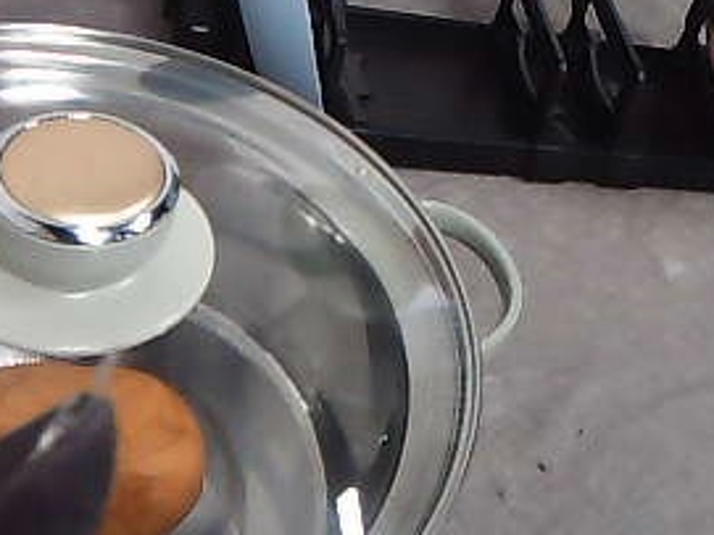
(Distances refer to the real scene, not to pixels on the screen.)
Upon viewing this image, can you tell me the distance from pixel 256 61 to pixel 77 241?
0.844 ft

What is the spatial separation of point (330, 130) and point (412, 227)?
0.049 metres

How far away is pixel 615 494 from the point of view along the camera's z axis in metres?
0.522

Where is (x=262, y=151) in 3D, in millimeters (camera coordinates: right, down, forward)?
(-33, -41, 435)

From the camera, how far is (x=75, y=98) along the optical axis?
1.406 ft

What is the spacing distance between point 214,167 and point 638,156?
29.8 centimetres

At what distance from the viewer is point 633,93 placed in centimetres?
64.1

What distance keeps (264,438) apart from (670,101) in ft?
1.230

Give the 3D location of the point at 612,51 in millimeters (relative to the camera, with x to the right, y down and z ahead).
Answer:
(145, -124, 671)

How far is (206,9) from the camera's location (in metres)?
0.571

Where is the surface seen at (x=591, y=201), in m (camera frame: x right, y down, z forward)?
(0.128, -0.035, 0.654)

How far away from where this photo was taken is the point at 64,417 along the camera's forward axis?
127 millimetres

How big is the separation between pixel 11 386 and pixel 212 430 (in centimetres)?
9.6

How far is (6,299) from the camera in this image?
316 mm

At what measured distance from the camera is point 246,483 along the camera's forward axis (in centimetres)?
45.3

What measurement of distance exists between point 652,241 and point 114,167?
1.289 ft

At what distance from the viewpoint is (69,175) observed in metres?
0.315

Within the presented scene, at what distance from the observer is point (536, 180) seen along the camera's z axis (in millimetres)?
654
